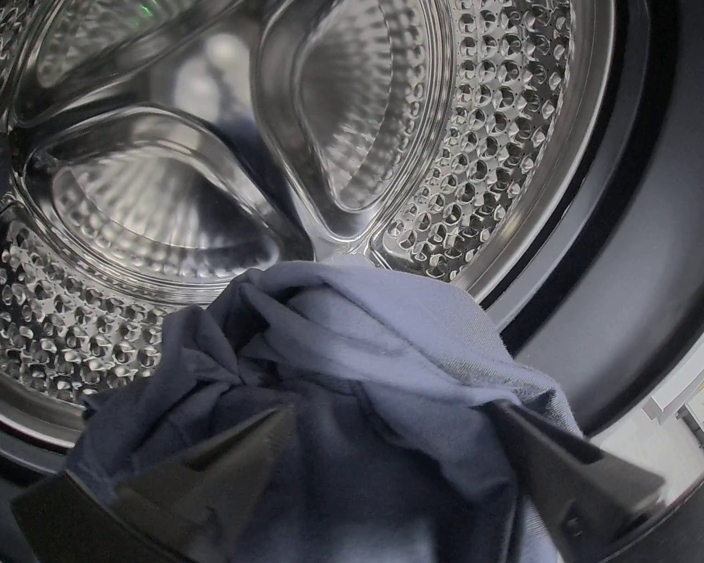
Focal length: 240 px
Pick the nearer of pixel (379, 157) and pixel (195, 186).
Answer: pixel (195, 186)
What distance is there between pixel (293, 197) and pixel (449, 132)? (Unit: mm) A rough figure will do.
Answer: 210 mm
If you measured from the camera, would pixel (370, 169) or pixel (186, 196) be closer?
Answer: pixel (186, 196)
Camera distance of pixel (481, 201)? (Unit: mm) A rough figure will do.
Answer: 225 mm
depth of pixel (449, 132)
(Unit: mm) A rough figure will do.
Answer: 254 mm
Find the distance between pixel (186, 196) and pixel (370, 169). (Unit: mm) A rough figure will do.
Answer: 225 mm
